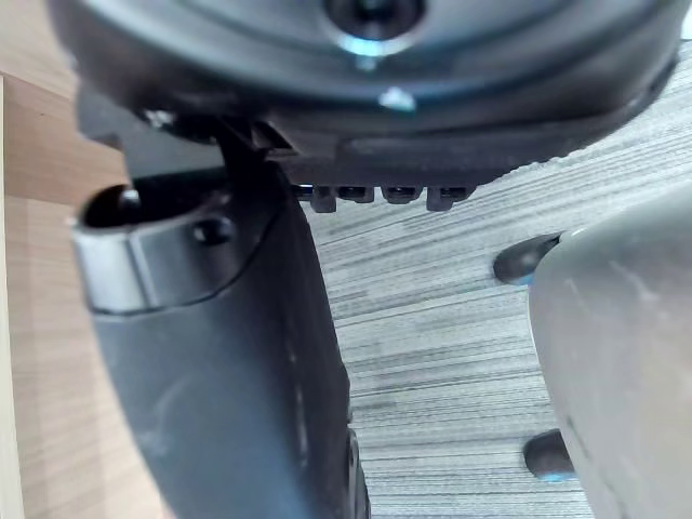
Please determine whether the spot at [18, 213] is closer to the camera than the spot at [477, 202]. Answer yes or no.
yes
farther from camera: the spot at [526, 233] than the spot at [93, 284]? Answer yes or no.
yes
Along the viewing direction, how far away is the spot at [515, 55]? Tell me briefly.
Looks like 1.7 inches.
